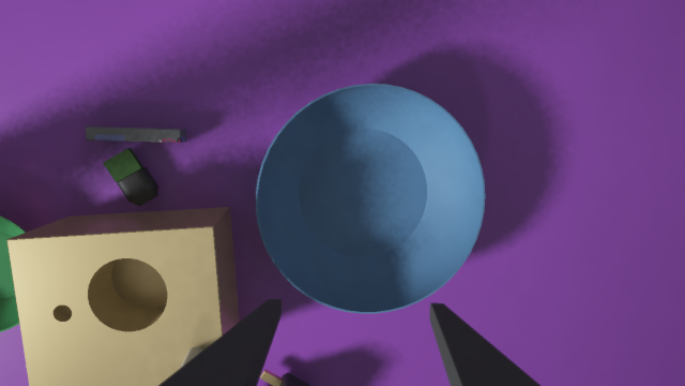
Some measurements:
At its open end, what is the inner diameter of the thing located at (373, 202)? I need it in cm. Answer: 14.9
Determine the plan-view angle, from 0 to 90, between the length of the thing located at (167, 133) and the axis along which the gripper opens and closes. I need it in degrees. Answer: 1
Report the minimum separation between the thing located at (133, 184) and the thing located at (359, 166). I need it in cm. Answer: 7.6
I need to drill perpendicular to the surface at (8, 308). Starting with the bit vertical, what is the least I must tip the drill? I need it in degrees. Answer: 44
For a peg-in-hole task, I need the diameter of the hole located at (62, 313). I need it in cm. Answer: 1.0
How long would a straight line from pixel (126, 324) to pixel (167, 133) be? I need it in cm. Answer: 12.2
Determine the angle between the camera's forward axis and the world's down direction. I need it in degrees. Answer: 10
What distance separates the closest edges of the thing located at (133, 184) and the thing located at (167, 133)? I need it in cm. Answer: 0.5
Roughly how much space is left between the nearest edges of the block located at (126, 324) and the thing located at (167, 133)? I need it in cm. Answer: 4.8
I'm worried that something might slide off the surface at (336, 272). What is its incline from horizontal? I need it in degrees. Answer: 45
